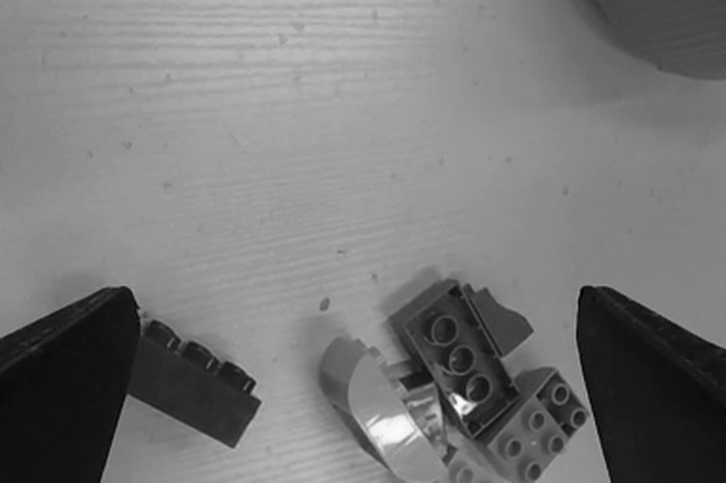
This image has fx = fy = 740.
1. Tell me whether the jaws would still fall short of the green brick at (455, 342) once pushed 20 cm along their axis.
No
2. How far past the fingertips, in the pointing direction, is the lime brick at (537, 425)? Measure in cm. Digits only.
5.4
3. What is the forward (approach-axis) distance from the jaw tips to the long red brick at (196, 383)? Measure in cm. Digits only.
3.5
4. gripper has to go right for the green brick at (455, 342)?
Yes
